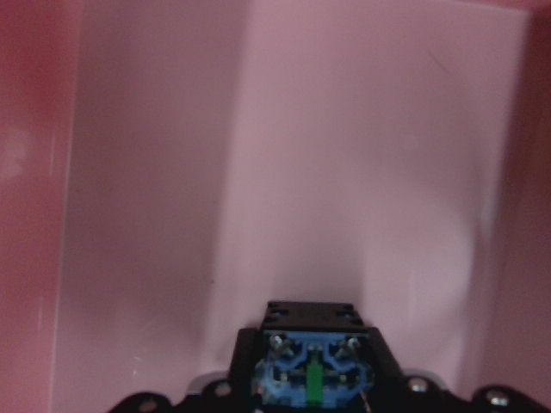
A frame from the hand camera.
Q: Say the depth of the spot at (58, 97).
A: Approximately 14.0 centimetres
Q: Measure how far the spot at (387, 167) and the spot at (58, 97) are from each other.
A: Approximately 11.9 centimetres
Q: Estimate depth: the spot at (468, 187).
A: Approximately 14.5 centimetres
